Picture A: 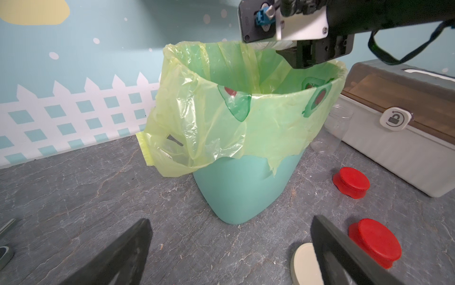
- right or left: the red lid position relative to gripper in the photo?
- right
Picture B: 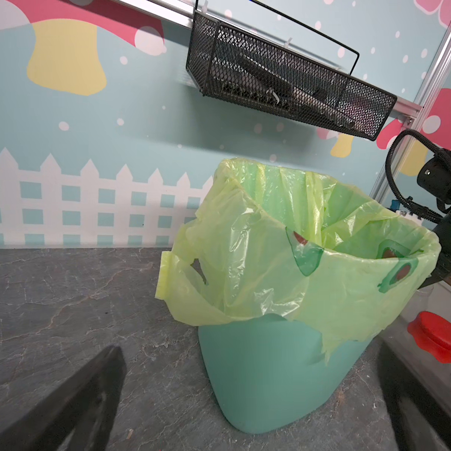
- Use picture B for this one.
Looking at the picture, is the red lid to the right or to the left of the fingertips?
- right
